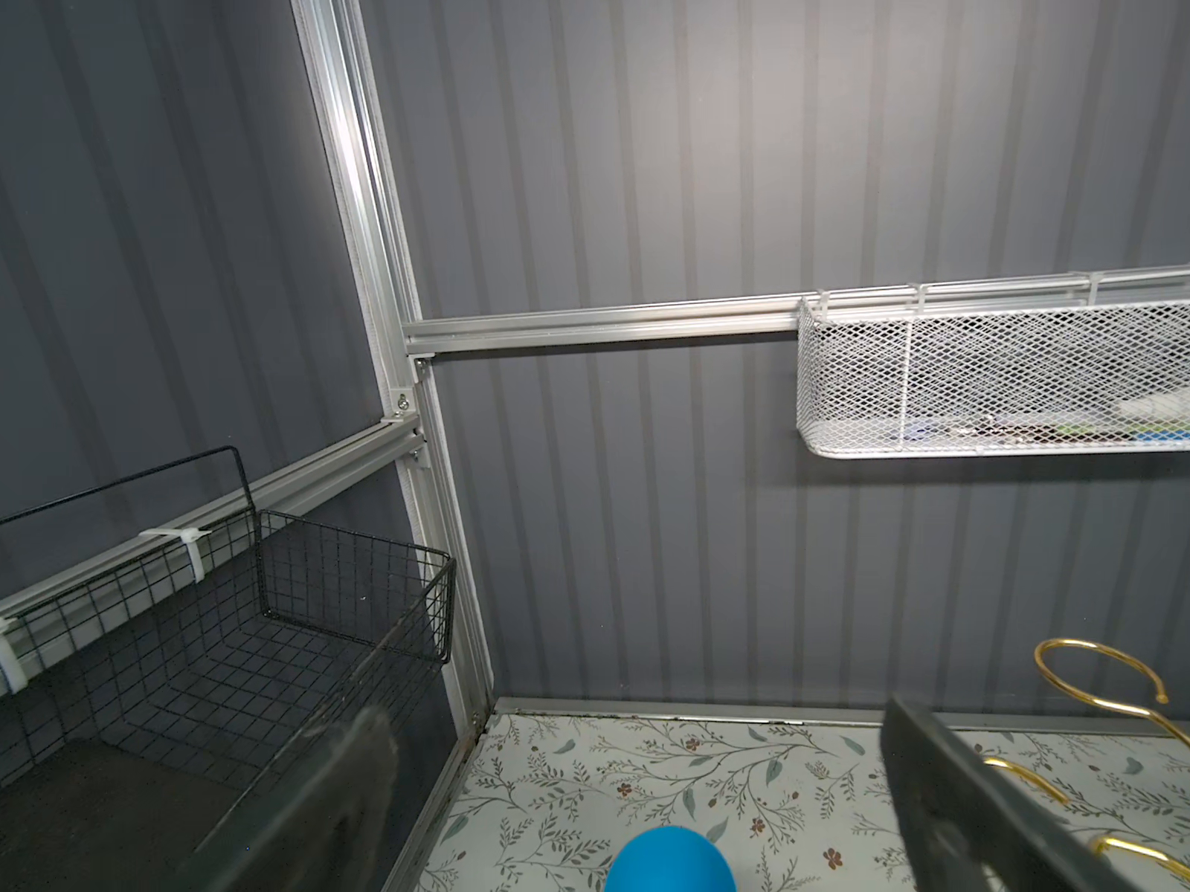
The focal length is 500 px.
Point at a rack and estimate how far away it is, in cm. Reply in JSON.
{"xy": [1140, 373], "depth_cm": 38.4}
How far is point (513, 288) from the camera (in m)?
0.539
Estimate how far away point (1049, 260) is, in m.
0.463
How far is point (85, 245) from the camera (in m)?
0.290
